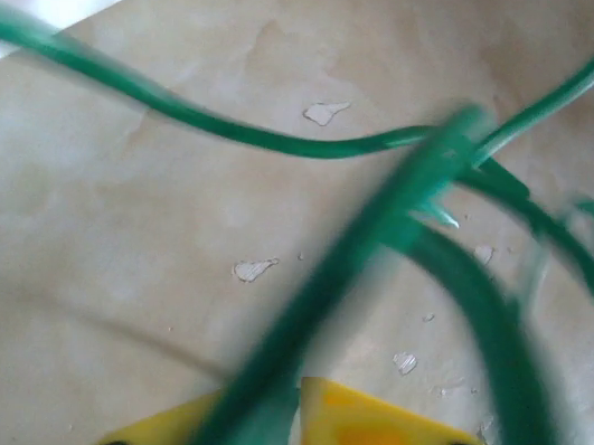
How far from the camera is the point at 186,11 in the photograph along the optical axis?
120mm

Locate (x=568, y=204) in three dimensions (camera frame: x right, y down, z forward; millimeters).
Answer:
(105, -7, 172)

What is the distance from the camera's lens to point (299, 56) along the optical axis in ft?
0.437

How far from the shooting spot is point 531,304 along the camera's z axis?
0.155m

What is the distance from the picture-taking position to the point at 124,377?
3.87 inches

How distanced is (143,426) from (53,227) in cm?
5.3

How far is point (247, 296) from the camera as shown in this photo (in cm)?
11.4

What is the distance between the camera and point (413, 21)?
15.5 cm

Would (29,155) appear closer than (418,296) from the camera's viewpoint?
Yes

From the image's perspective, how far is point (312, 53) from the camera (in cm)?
13.5

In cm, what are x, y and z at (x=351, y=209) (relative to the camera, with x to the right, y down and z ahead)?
(1.6, -0.4, 13.1)

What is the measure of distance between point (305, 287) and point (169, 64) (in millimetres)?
70

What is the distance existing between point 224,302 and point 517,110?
133mm

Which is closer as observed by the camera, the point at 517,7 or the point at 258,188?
the point at 258,188

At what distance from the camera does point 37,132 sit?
0.327 ft

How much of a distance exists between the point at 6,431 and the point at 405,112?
138 mm

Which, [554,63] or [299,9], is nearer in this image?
[299,9]

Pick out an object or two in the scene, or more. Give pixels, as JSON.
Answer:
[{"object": "green cable", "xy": [382, 238]}]
